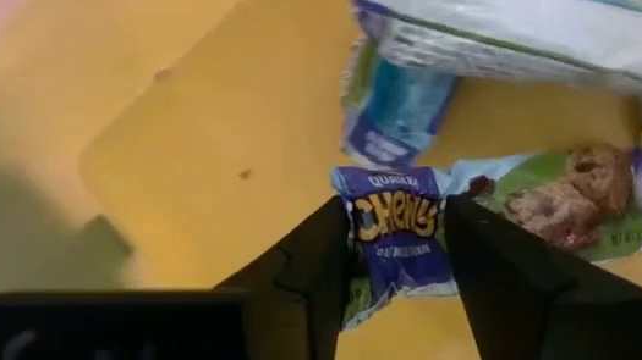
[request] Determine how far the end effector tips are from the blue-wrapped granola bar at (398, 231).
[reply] 1.2 centimeters
